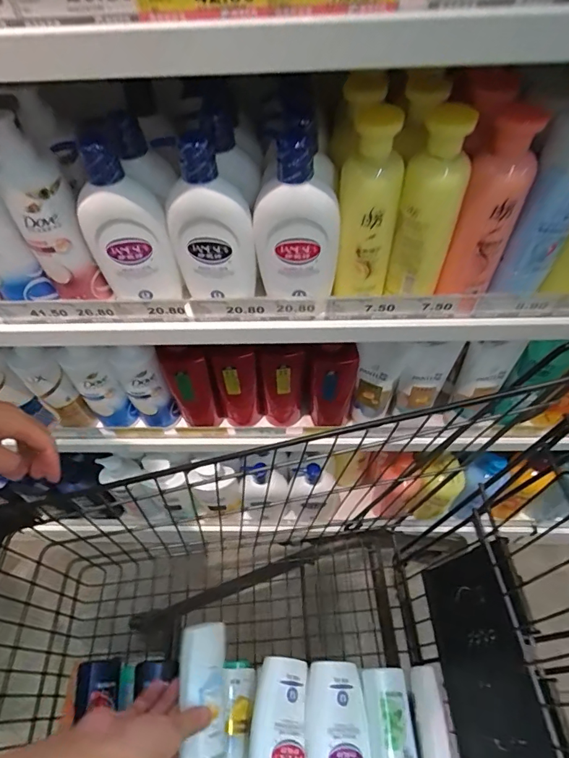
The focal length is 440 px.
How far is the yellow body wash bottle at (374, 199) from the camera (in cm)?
46.0
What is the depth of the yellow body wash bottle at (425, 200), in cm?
45.9
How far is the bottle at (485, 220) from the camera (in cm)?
45.8
